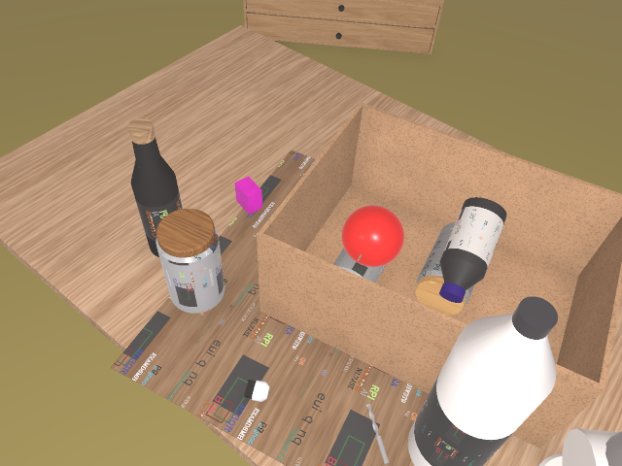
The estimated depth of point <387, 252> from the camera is 0.693 metres.
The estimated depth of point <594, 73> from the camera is 2.455 metres.
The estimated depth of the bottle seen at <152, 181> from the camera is 0.707 metres.
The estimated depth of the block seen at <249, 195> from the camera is 0.857 metres.
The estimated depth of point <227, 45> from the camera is 1.212 metres.
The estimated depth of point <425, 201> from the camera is 0.882 metres.
